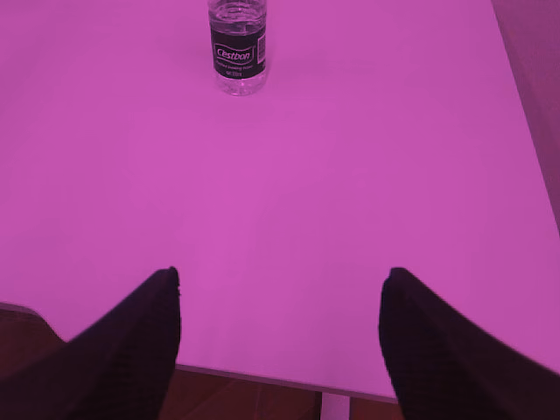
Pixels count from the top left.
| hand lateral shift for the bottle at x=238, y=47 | Left: 34 mm. |
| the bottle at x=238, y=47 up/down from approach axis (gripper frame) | Up: 27 mm. |
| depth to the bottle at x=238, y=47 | 444 mm. |
